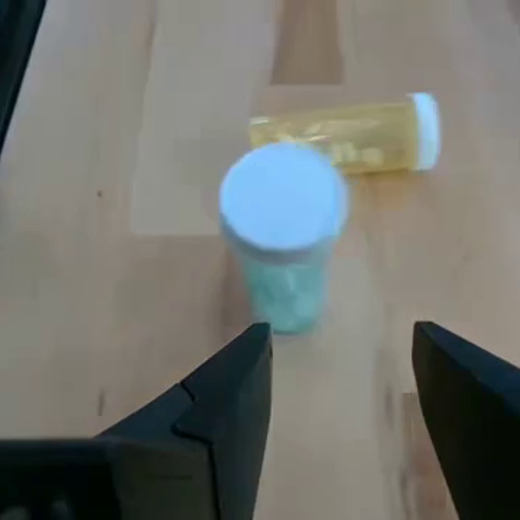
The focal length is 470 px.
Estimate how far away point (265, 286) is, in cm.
11.2
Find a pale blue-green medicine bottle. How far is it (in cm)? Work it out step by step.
Pixel: (285, 188)
Edges: (226, 238), (337, 238)
Apparent size = 337 - 226 = 111 px
Physical size ~ 2.2 cm
Distance = focal length * physical size / apparent size = 470 * 2.2 / 111 = 9.3 cm
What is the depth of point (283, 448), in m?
0.132
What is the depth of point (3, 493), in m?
0.036
